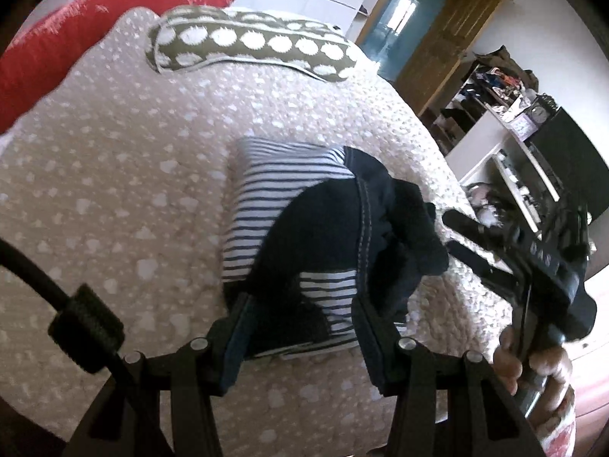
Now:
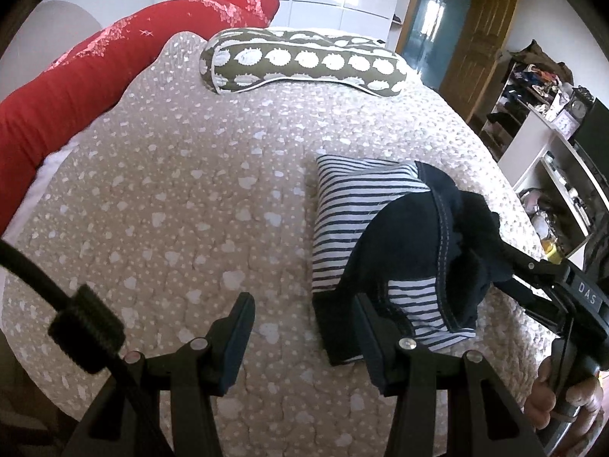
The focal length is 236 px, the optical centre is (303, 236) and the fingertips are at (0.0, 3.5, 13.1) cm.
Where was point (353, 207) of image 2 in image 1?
[265, 193]
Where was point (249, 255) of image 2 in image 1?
[163, 243]
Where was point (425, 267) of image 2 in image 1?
[343, 258]
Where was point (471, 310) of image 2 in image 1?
[398, 304]
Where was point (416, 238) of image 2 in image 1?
[333, 228]
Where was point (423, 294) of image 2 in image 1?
[340, 288]
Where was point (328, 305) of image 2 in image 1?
[242, 296]
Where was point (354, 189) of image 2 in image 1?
[268, 174]
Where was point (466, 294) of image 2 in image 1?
[392, 287]
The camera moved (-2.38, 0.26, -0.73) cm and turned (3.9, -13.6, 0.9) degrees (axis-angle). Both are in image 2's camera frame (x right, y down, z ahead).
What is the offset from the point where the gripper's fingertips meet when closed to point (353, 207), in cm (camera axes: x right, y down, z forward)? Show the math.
Same point in image 1: (265, 193)
Lens distortion: small
Corrected for the turn = (265, 193) rotated by (-3.9, 13.6, -0.9) degrees = (321, 210)
Shift in x = 321 - 353 = -32 px
Pixels from centre = 321 - 303 = 18 px
Depth = (focal length × move right - pixels from centre × move ahead) / shift = (236 × (-2.38) - 18 × (-0.73)) / (-32) = (-561.68 - (-13.14)) / (-32) = -548.54 / (-32) = 17.1 cm
Right of the camera = (x - centre x) × depth / focal length = (353 - 303) × 17.1 / 236 = 3.6 cm
Down from the camera = (y - centre y) × depth / focal length = (207 - 236) × 17.1 / 236 = -2.1 cm
Offset = (right, down, depth) - fingertips = (3.6, -2.1, 17.1) - (0.0, 3.5, 13.1) = (3.6, -5.6, 4.0) cm
Between the fingers? no
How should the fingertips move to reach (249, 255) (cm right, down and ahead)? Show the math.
Same point in image 1: (163, 243)
Lens distortion: too large to triangulate
Estimated depth ≈ 18.2 cm
Right of the camera = (x - centre x) × depth / focal length = (249 - 303) × 18.2 / 236 = -4.2 cm
Down from the camera = (y - centre y) × depth / focal length = (255 - 236) × 18.2 / 236 = 1.5 cm
Offset = (right, down, depth) - fingertips = (-4.2, 1.5, 18.2) - (0.0, 3.5, 13.1) = (-4.2, -2.0, 5.1) cm
Between the fingers? no
